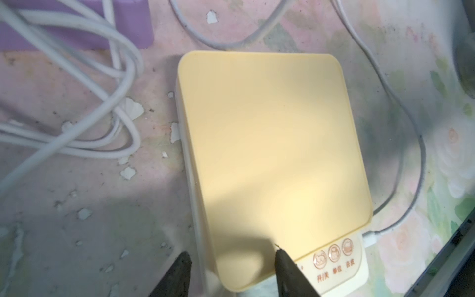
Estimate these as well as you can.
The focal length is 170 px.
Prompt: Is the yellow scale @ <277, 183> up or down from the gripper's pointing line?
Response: Up

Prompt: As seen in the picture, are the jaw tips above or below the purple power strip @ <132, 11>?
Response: Below

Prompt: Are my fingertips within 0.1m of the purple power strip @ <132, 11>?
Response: Nope

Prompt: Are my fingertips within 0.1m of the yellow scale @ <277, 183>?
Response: Yep

